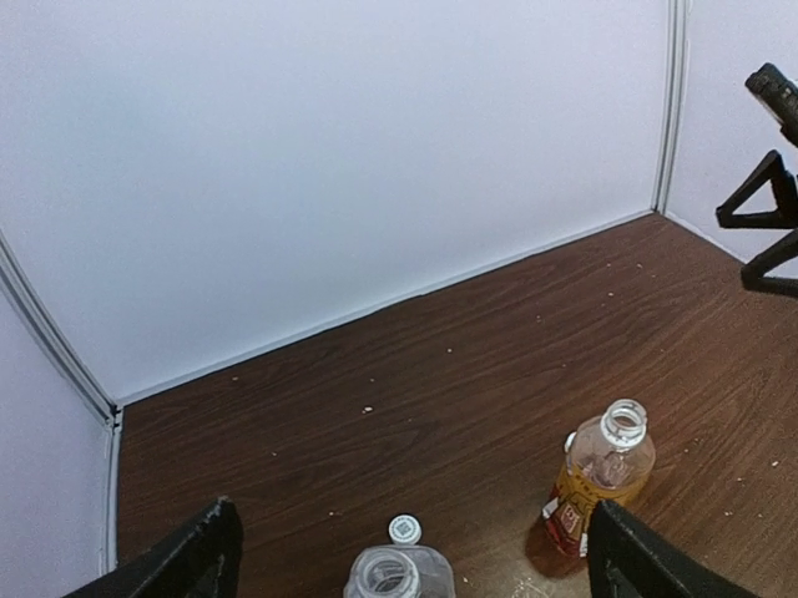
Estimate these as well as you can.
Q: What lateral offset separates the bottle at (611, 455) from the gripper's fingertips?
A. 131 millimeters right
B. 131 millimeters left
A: A
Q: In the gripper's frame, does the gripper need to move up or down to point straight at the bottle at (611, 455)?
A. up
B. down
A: B
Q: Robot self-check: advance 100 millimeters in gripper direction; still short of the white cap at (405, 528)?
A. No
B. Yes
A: B
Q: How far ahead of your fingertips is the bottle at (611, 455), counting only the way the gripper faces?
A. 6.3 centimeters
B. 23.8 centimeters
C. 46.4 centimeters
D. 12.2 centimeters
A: D
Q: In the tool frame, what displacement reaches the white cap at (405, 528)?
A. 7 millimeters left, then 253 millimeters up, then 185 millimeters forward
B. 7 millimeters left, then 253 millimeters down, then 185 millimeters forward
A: B
